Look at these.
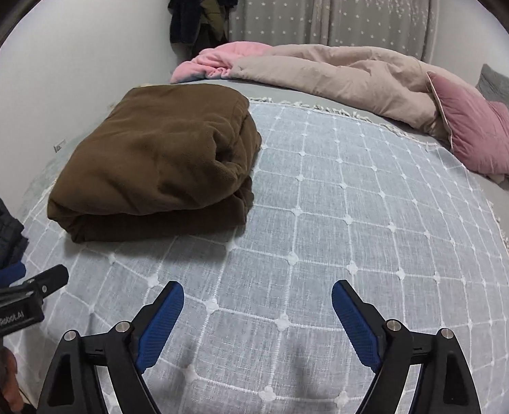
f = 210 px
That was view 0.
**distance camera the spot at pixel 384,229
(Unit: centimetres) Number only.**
27

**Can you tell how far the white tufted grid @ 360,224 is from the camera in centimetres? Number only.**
28

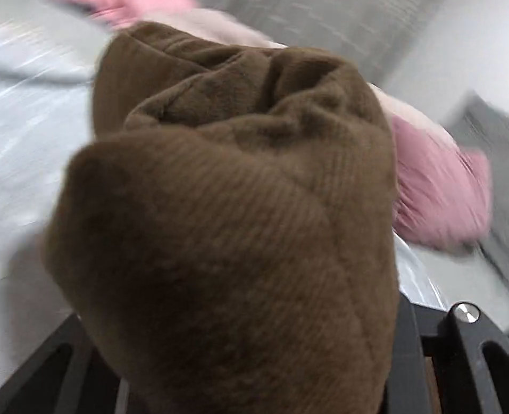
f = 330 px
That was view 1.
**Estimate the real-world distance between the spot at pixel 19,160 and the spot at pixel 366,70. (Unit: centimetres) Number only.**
255

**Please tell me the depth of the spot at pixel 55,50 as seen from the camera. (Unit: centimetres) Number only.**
43

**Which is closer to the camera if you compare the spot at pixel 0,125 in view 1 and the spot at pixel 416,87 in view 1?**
spot at pixel 0,125 in view 1

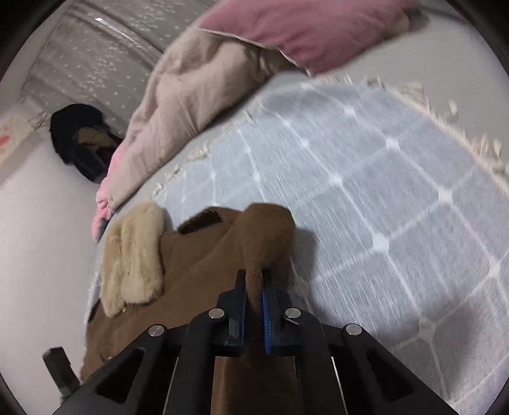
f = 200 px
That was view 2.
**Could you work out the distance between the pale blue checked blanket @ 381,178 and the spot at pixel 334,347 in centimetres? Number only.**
14

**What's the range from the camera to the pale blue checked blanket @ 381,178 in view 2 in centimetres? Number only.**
14

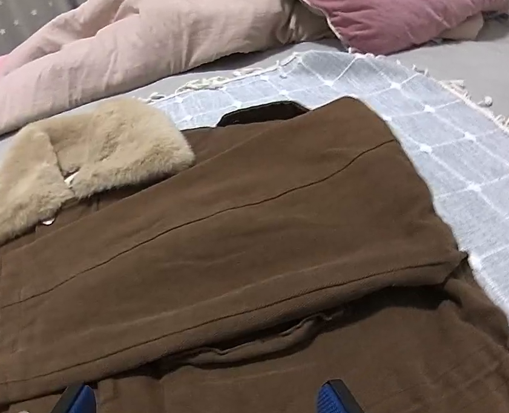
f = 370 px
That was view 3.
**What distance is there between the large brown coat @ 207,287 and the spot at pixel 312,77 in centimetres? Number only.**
43

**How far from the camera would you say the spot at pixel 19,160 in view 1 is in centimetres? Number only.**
26

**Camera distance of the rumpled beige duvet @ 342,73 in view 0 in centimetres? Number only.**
61

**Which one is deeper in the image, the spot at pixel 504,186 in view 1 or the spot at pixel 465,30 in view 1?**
spot at pixel 465,30 in view 1

